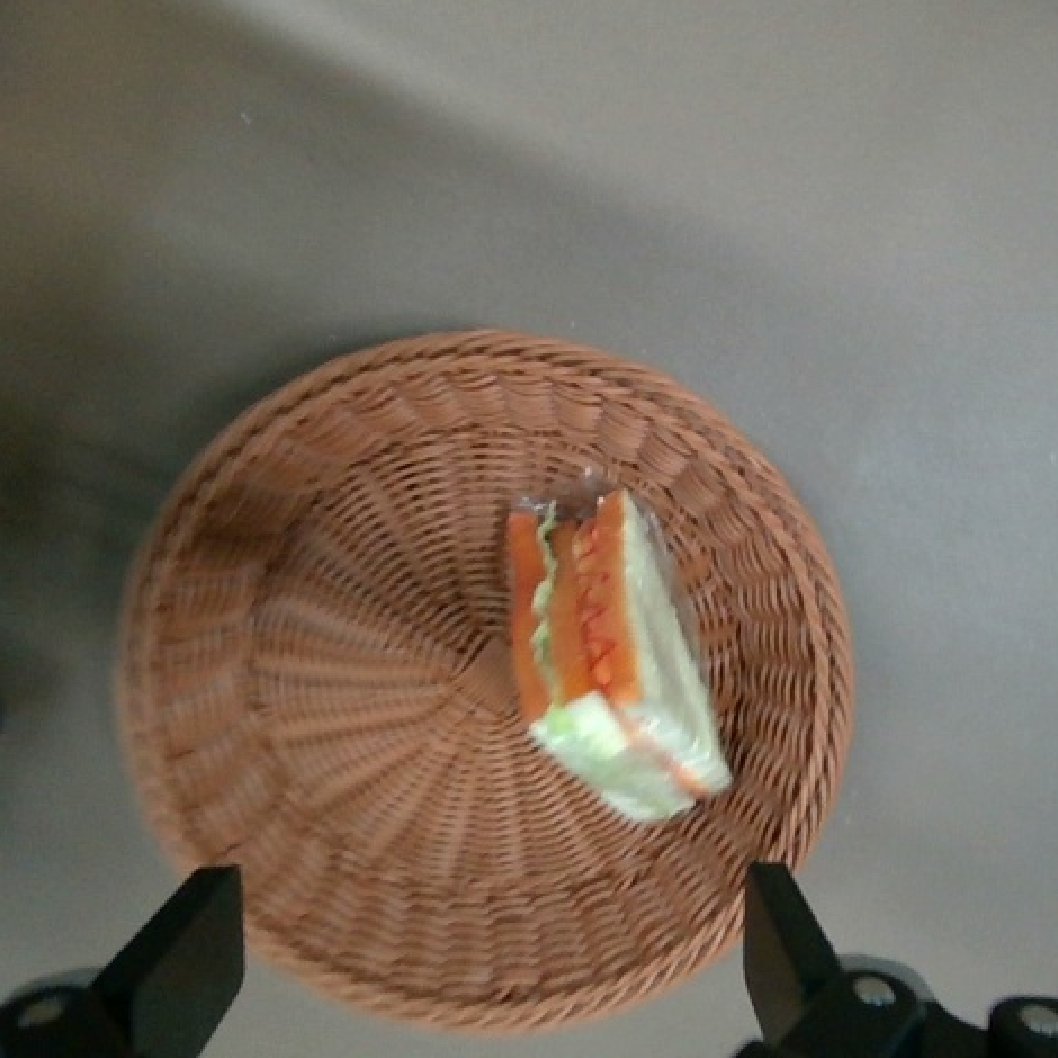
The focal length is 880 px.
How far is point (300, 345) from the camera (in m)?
0.373
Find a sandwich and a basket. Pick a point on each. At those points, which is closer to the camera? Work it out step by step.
Sandwich: at (606, 674), depth ≈ 27.6 cm
Basket: at (323, 725), depth ≈ 38.6 cm
Compare the depths: 27.6 < 38.6
Answer: sandwich
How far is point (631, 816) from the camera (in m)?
0.380
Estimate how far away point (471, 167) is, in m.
0.366
